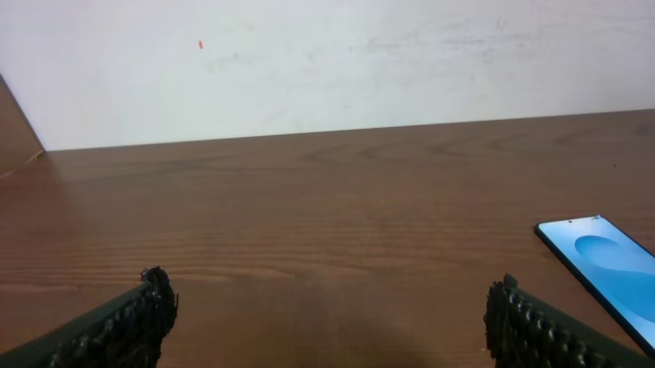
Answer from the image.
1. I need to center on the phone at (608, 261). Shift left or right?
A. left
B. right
B
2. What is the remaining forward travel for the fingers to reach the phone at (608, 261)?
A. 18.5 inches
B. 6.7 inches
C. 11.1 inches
B
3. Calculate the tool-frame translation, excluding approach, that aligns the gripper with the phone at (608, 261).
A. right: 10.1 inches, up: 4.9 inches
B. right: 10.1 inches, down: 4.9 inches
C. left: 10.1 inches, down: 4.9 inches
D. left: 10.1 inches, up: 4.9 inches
B
